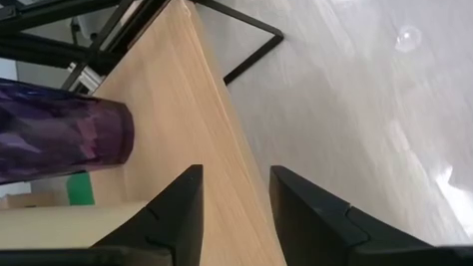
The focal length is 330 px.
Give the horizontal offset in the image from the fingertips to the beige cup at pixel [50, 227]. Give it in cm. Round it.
11 left

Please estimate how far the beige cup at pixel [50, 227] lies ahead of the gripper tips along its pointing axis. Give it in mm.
62

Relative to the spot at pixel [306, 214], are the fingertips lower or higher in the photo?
higher

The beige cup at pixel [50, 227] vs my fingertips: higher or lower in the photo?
lower

